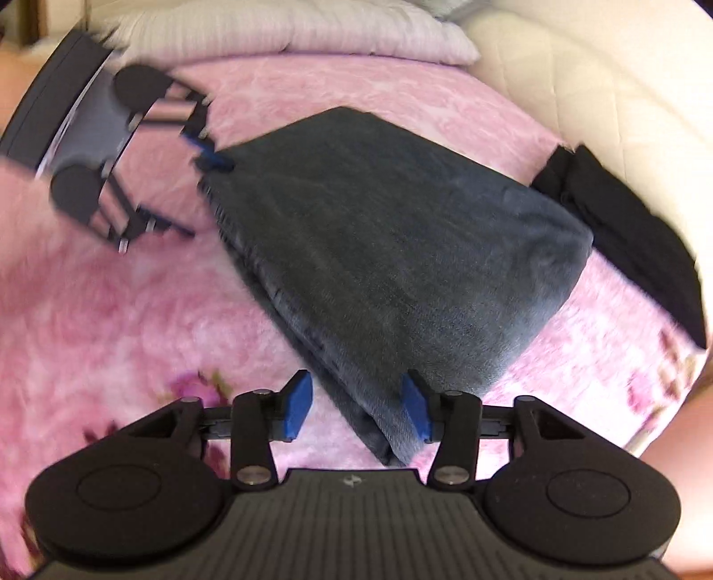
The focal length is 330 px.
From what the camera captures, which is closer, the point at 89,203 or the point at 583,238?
the point at 89,203

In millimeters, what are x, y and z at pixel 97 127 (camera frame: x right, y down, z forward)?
(-181, -124, 159)

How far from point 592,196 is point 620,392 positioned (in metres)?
0.258

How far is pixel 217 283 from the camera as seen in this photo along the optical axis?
0.229m

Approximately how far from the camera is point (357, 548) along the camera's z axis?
0.128 feet

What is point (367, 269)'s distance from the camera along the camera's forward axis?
0.710ft

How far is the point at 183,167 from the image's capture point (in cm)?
31.0

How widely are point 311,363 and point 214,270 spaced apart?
0.349 feet

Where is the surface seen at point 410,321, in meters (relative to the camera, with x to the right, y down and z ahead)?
(0.034, 0.011, 0.185)

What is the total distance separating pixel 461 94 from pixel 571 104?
0.921 ft

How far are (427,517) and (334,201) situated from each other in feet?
0.782

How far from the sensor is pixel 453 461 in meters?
0.060

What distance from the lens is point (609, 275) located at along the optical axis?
319mm

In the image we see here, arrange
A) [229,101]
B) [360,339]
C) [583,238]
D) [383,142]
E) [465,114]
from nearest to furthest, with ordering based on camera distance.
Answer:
[360,339]
[583,238]
[383,142]
[229,101]
[465,114]

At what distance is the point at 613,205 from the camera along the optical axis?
0.333 m

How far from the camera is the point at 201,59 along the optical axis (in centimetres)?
54.4

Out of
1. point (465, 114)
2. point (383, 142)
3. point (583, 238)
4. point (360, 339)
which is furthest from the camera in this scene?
point (465, 114)

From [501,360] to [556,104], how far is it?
78.4cm

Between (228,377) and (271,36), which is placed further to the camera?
(271,36)

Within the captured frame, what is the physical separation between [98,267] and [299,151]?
211 millimetres

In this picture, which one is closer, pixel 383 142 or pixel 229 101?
pixel 383 142

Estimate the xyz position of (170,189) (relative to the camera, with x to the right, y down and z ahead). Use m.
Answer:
(-0.183, -0.113, 0.285)

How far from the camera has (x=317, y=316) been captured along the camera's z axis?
0.188m
